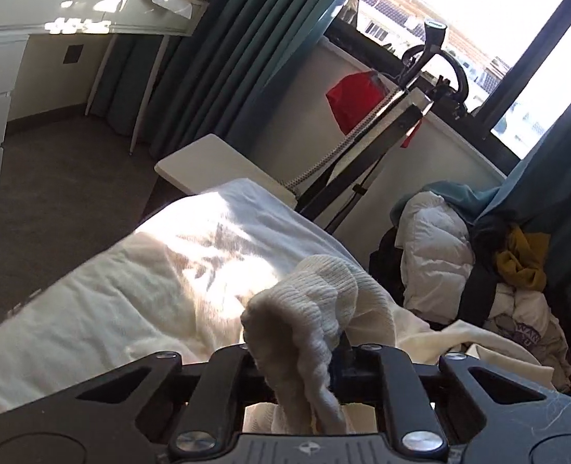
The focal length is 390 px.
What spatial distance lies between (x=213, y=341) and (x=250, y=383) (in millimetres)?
326

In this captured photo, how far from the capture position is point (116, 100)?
1720 millimetres

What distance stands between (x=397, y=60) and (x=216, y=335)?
1474 millimetres

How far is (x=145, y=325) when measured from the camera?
1.225 feet

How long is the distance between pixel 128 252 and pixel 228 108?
1327 millimetres

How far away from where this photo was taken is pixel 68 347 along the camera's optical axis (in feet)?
0.97

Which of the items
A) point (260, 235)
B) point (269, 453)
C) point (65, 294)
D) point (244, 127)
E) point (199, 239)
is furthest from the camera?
point (244, 127)

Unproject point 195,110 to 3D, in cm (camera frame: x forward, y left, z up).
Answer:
(168.9, 41.5, 55.3)

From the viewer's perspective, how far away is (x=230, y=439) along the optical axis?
2.49 inches

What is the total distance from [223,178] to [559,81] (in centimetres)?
152.8

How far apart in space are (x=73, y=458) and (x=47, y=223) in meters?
1.38

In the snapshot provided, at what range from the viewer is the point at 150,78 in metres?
1.53

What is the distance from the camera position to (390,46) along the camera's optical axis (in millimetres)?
1524

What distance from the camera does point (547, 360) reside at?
1.11 meters

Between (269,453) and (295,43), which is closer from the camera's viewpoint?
(269,453)

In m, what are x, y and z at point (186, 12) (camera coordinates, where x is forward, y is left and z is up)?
(1.248, 0.380, 0.813)

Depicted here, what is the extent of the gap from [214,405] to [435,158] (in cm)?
167.2

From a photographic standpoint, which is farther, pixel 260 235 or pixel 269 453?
pixel 260 235

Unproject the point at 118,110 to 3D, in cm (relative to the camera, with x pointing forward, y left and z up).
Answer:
(173.5, 83.4, 59.7)

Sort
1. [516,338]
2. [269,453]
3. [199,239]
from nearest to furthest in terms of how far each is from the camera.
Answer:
[269,453]
[199,239]
[516,338]

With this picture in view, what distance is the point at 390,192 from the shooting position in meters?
1.66

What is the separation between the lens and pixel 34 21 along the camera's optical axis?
2.404ft

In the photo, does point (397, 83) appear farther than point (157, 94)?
No
